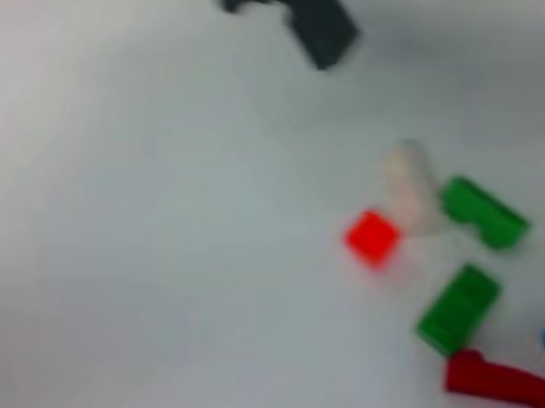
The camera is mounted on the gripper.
Q1. Out of the spot at x=271, y=109 and the spot at x=472, y=390, which is closer in?
A1. Comparing the spot at x=271, y=109 with the spot at x=472, y=390, the nearer to the camera is the spot at x=472, y=390.

Q2. Which one is less deep in the scene, the spot at x=395, y=403 or the spot at x=132, y=66?
A2. Depth-wise, of the spot at x=395, y=403 and the spot at x=132, y=66, the nearer is the spot at x=395, y=403.

Q3. Estimate how far the spot at x=439, y=241 lies from the spot at x=395, y=403 in the physical scene. A rough figure will do.
A3. In the real scene, the spot at x=395, y=403 and the spot at x=439, y=241 are separated by 63 millimeters, point to point.

Q4. How much is the distance from the spot at x=472, y=390 to the spot at x=519, y=254? A rough figure will do.
A4. The actual distance between the spot at x=472, y=390 and the spot at x=519, y=254 is close to 56 millimeters.

